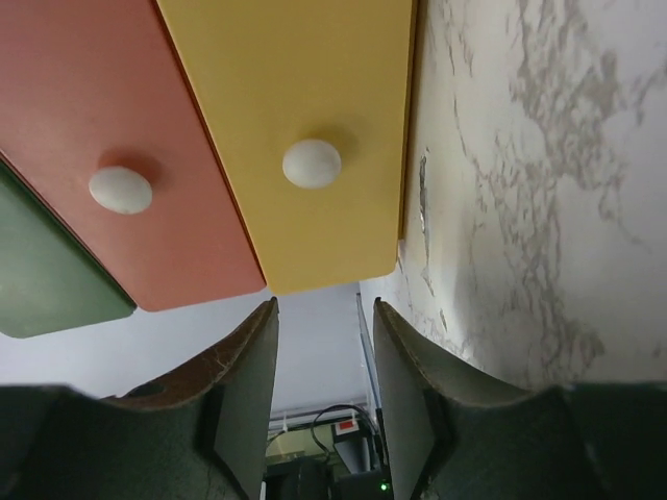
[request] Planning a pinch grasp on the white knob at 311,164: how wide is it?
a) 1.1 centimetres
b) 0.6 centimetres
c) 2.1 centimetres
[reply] c) 2.1 centimetres
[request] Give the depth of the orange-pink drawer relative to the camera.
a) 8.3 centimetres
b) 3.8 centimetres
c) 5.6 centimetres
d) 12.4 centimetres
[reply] d) 12.4 centimetres
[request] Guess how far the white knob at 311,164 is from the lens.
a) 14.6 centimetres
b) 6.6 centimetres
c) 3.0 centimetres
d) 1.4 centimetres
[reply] a) 14.6 centimetres
